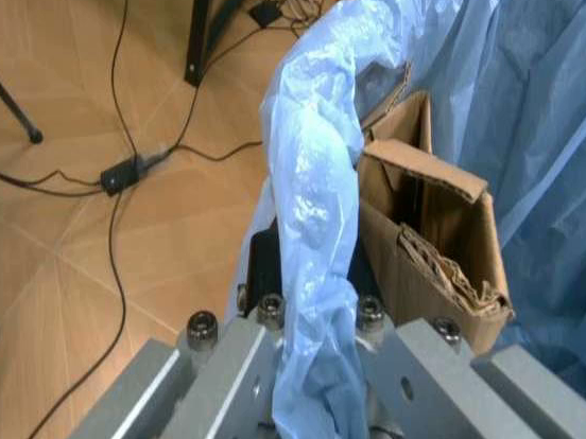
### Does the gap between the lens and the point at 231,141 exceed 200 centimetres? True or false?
False

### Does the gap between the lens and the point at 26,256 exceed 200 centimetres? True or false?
False

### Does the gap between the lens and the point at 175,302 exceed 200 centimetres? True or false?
False

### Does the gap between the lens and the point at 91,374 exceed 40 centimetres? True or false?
True

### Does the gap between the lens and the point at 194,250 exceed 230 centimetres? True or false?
False

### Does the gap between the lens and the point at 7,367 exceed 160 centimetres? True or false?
False

